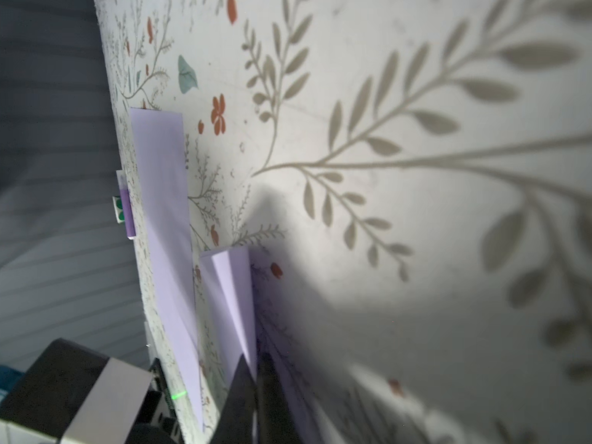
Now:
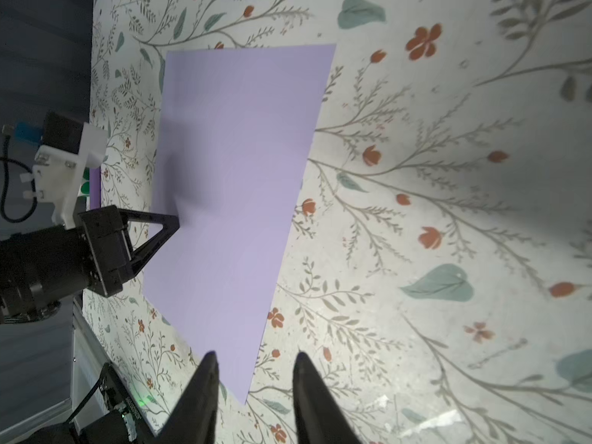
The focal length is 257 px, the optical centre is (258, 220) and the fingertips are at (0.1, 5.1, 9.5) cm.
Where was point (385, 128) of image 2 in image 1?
[215, 208]
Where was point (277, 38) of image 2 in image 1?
[160, 98]
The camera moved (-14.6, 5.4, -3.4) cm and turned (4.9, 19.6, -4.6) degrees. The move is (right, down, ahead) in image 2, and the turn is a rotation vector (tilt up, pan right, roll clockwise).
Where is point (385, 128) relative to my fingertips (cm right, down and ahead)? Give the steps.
Same point in image 1: (215, 208)
Lens distortion: small
Without the rotation = (215, 208) rotated by (-4.9, -19.6, 4.6) degrees = (115, 222)
Parallax in x = 115 − 385 = -270 px
Pixels from centre = 115 − 258 = -143 px
Depth = (focal length × move right − pixels from centre × move ahead) / parallax = (257 × (-14.6) − (-143) × (-3.4)) / (-270) = (-3752.2 − 486.2) / (-270) = -4238.4 / (-270) = 15.7 cm
Right of the camera ≈ 7.8 cm
Down from the camera ≈ -5.3 cm
Offset = (right, down, depth) − fingertips = (7.8, -5.3, 15.7) − (0.1, 5.1, 9.5) = (7.7, -10.4, 6.2) cm
Would the fingertips close on that exact spot? no
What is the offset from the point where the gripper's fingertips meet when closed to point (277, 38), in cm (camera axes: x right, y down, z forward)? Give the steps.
Same point in image 1: (160, 98)
Lens distortion: small
Without the rotation = (160, 98) rotated by (-4.9, -19.6, 4.6) degrees = (59, 89)
Parallax in x = 59 − 277 = -218 px
Pixels from centre = 59 − 258 = -199 px
Depth = (focal length × move right − pixels from centre × move ahead) / parallax = (257 × (-14.6) − (-199) × (-3.4)) / (-218) = (-3752.2 − 676.6) / (-218) = -4428.8 / (-218) = 20.3 cm
Right of the camera ≈ 1.5 cm
Down from the camera ≈ -13.5 cm
Offset = (right, down, depth) − fingertips = (1.5, -13.5, 20.3) − (0.1, 5.1, 9.5) = (1.4, -18.6, 10.8) cm
Would the fingertips close on that exact spot? no
